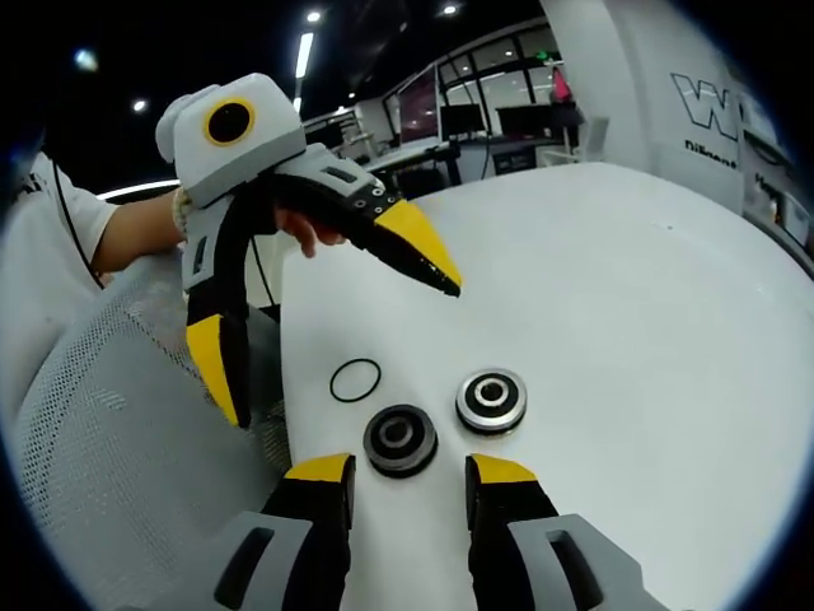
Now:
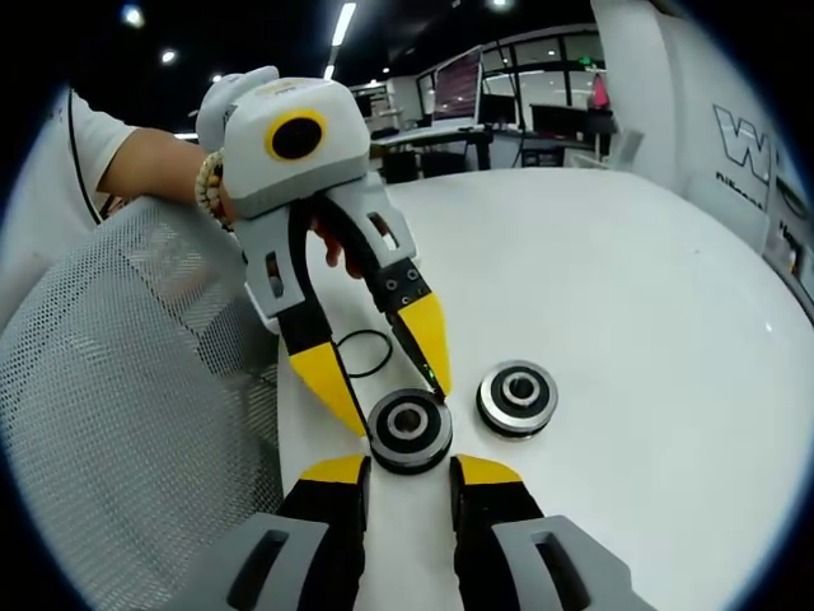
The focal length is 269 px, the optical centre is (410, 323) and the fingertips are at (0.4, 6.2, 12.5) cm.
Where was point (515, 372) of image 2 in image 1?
[485, 379]
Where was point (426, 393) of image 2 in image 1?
[410, 407]
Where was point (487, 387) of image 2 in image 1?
[462, 395]
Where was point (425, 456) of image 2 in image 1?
[414, 460]
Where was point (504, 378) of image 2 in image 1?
[476, 385]
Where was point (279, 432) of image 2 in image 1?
[292, 461]
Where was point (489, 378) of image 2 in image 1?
[463, 387]
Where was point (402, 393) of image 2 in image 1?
[390, 410]
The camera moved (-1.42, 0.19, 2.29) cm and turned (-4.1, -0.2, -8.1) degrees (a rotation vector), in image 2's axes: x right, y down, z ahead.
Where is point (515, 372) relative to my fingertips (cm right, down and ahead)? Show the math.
Same point in image 1: (485, 379)
Lens distortion: too large to triangulate
Estimated depth ≈ 13.3 cm
Right of the camera ≈ 5.6 cm
Down from the camera ≈ 2.6 cm
From the fingertips = (right, down, depth) - fingertips = (5.6, 2.6, 13.3) - (0.4, 6.2, 12.5) = (5.2, -3.6, 0.8) cm
Between the fingers? no
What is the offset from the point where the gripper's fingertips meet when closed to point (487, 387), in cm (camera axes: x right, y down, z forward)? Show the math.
Same point in image 1: (462, 395)
Lens distortion: too large to triangulate
Estimated depth ≈ 13.0 cm
Right of the camera ≈ 3.9 cm
Down from the camera ≈ 3.3 cm
From the fingertips = (right, down, depth) - fingertips = (3.9, 3.3, 13.0) - (0.4, 6.2, 12.5) = (3.5, -2.9, 0.5) cm
Between the fingers? no
